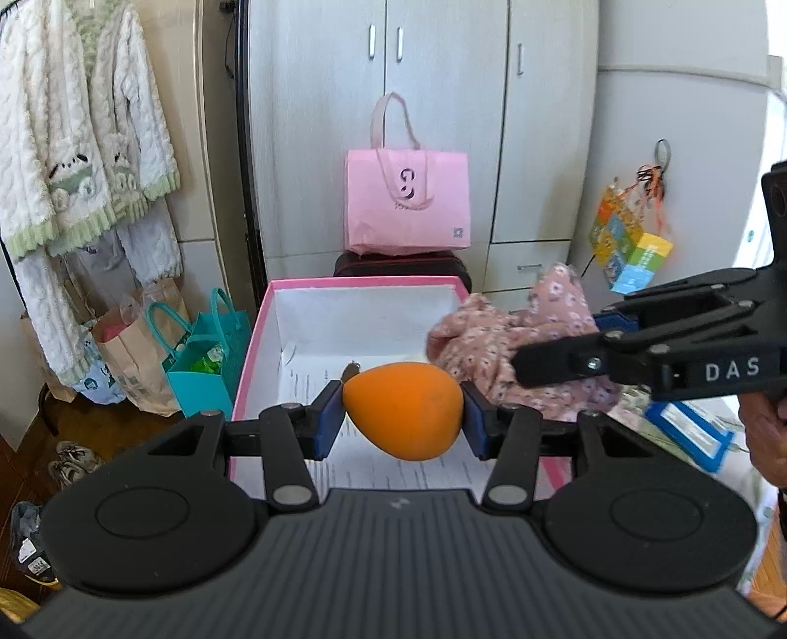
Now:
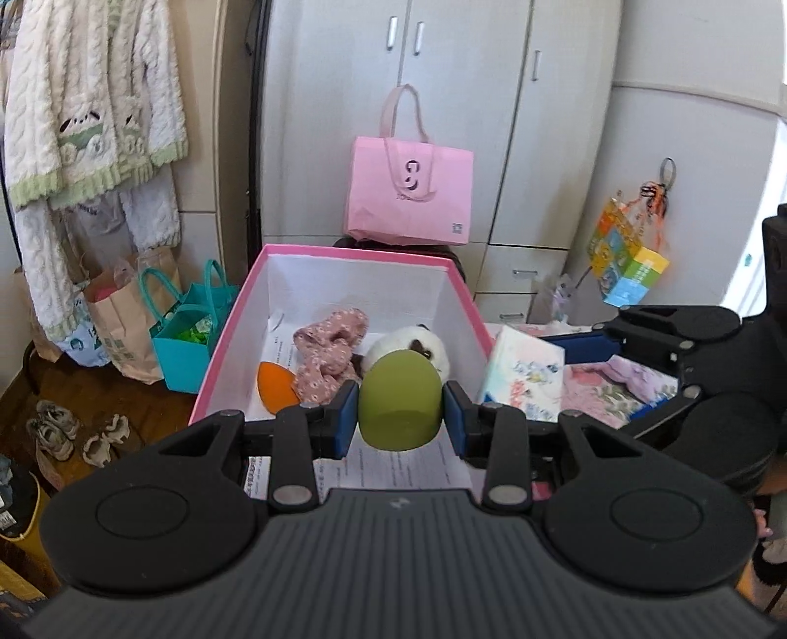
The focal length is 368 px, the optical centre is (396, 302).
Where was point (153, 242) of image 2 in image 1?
[156, 275]
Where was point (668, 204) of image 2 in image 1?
[666, 186]
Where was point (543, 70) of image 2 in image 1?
[527, 63]
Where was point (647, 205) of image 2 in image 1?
[645, 189]
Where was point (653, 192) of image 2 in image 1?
[650, 175]
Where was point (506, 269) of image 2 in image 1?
[510, 265]
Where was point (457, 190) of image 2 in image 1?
[454, 194]
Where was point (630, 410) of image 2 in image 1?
[647, 405]
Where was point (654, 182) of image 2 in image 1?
[650, 165]
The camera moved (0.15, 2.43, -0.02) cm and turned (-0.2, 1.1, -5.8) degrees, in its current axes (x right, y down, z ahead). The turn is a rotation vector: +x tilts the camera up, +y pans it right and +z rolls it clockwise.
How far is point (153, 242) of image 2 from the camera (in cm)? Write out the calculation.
Same point in image 1: (156, 275)
Lens distortion: too large to triangulate
Depth ≈ 93.7 cm
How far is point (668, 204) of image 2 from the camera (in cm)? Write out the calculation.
Same point in image 1: (666, 186)
Lens distortion: too large to triangulate
Depth ≈ 75.6 cm
